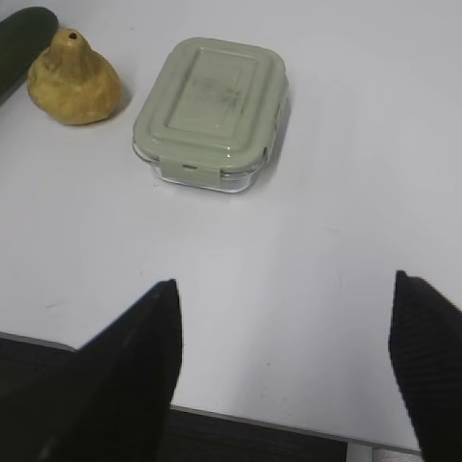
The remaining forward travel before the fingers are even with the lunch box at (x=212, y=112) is 0.28 metres.
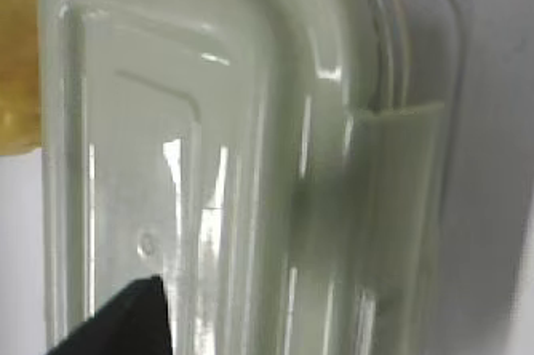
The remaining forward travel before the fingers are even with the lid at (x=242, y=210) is 0.03 metres.
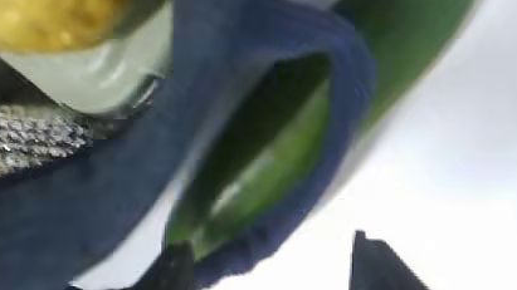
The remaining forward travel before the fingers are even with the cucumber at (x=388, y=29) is 0.14 metres.
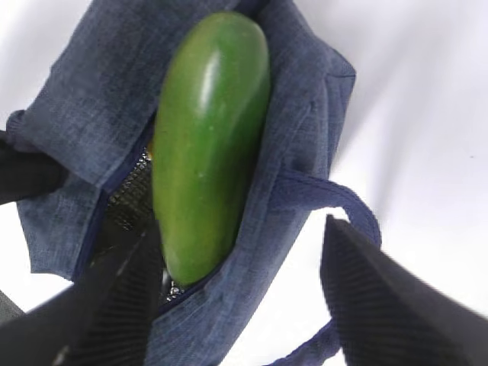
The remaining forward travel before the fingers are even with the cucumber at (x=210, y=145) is 0.03 metres.
